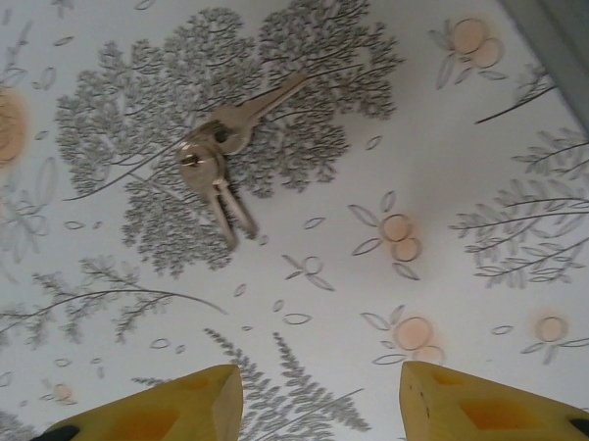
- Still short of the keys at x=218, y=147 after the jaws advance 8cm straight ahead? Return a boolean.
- false
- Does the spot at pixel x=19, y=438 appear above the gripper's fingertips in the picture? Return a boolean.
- false
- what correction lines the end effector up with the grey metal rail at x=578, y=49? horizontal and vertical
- 7.5cm to the right, then 7.4cm up
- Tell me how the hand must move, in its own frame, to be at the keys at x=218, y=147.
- 3.5cm to the left, then 4.3cm up, then 6.5cm forward
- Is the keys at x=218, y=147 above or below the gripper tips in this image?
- above
